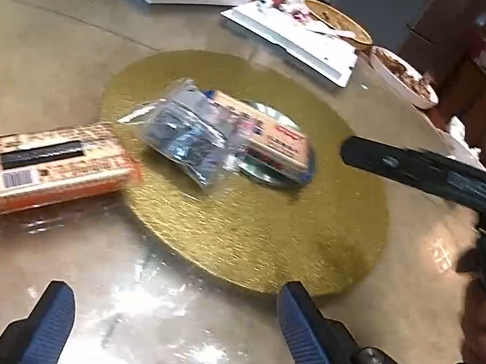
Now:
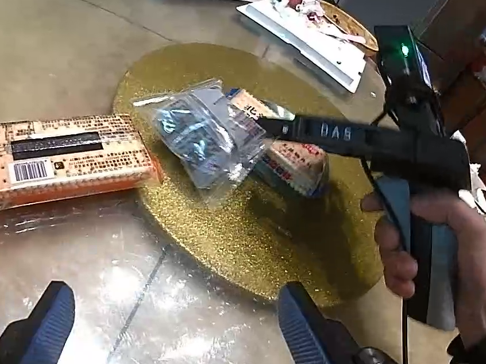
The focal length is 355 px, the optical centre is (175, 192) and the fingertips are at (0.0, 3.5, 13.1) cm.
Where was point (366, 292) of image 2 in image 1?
[364, 279]
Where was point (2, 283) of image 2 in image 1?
out of view
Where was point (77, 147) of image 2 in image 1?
[60, 155]
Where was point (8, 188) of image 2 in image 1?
out of view
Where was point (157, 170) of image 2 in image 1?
[138, 172]
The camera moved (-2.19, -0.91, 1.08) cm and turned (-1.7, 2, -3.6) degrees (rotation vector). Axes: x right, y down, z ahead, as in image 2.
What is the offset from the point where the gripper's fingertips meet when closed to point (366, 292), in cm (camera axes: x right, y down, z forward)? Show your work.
Match in image 1: (364, 279)
Lens distortion: too large to triangulate
Depth by eye ≈ 29.9 cm
Right of the camera ≈ 18.6 cm
Down from the camera ≈ 9.7 cm
From the fingertips = (right, down, depth) - fingertips = (18.6, 9.7, 29.9) - (0.0, 3.5, 13.1) = (18.6, 6.2, 16.8) cm
Between the fingers? no
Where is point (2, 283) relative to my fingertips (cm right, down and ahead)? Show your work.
Match in image 1: out of view, so can't triangulate
Depth by eye ≈ 20.1 cm
Right of the camera ≈ -11.0 cm
Down from the camera ≈ 5.8 cm
From the fingertips = (right, down, depth) - fingertips = (-11.0, 5.8, 20.1) - (0.0, 3.5, 13.1) = (-11.0, 2.3, 7.0) cm
Between the fingers? no
